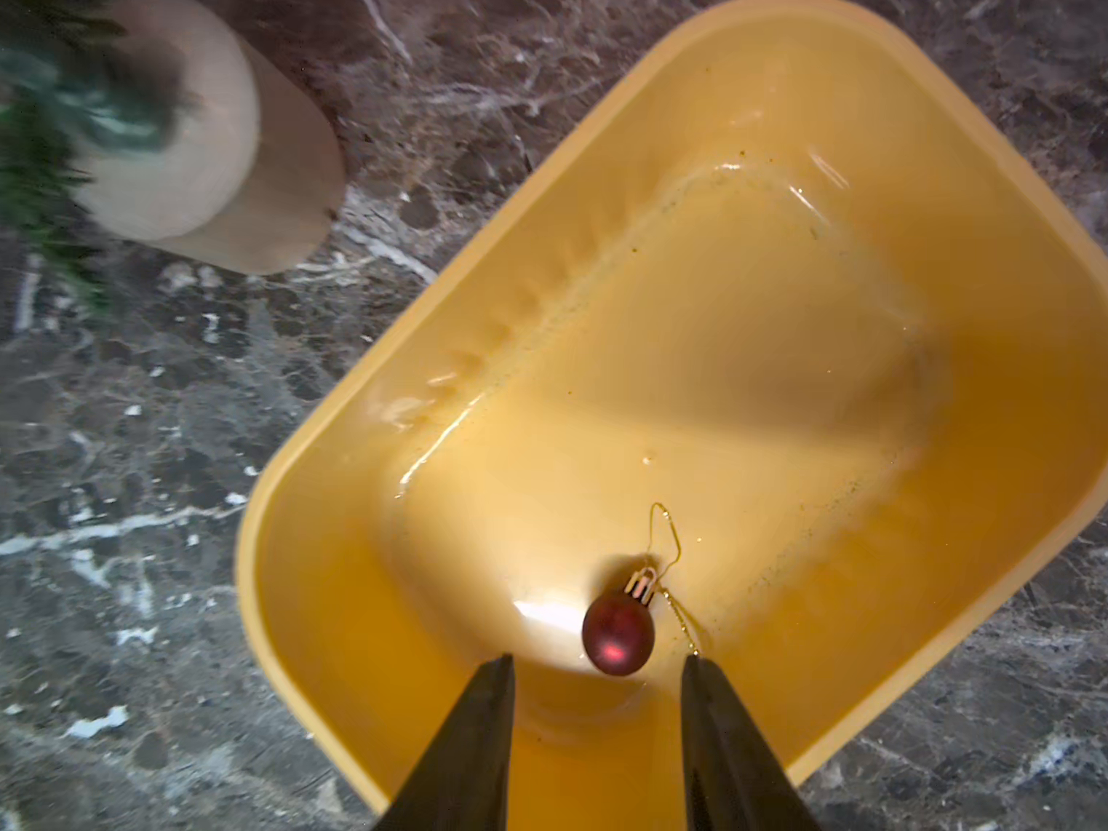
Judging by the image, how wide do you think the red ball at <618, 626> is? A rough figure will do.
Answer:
3 centimeters
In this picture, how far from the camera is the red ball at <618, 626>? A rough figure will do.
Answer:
18 centimeters
